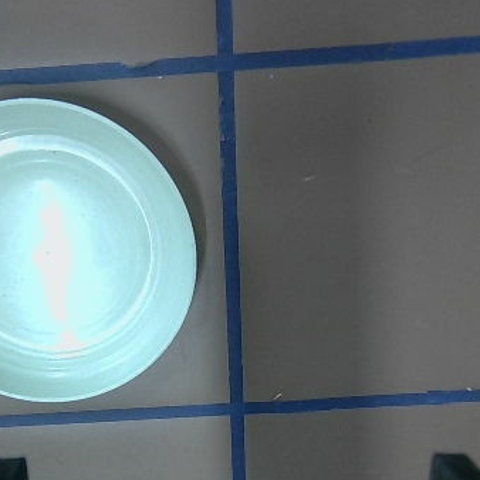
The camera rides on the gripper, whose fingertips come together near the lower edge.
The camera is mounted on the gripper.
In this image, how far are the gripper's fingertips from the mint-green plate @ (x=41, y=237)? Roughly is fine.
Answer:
Around 0.31 m, I'd say.
